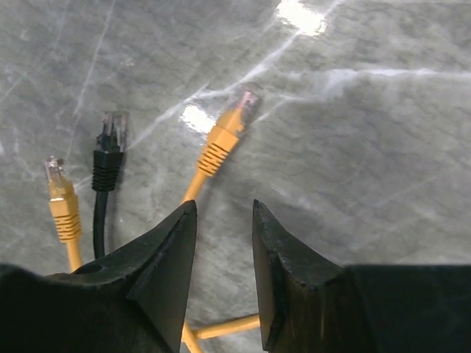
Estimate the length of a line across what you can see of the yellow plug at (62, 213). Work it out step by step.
True size ≈ 1.2 cm
Endpoints: (53, 215), (78, 212)
Apparent size = √((78 − 53)² + (215 − 212)²) = 25 px
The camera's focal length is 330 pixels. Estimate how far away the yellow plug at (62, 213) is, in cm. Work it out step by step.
Depth = focal length × true size ÷ apparent size = 330 × 1.2 ÷ 25 = 15.8 cm
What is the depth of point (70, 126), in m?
0.184
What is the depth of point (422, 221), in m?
0.161
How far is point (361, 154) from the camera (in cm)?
15.8
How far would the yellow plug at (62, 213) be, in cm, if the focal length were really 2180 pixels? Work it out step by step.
Depth = focal length × true size ÷ apparent size = 2180 × 1.2 ÷ 25 = 104.6 cm
